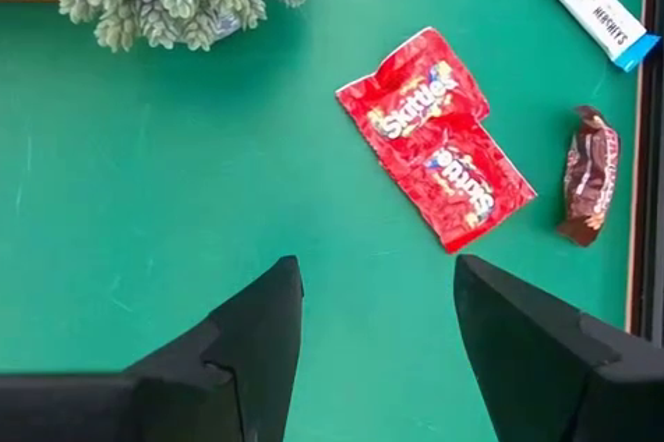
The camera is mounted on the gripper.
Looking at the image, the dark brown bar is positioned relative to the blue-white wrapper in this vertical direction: down.
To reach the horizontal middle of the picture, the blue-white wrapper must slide left.
